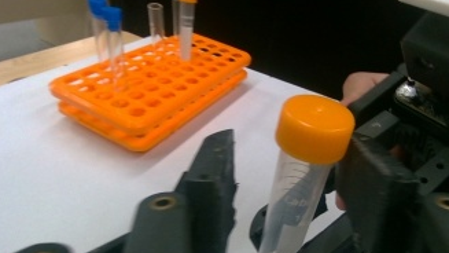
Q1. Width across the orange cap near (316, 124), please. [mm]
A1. ~17 mm

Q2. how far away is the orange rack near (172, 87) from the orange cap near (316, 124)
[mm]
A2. ~297 mm

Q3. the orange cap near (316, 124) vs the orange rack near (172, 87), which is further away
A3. the orange rack

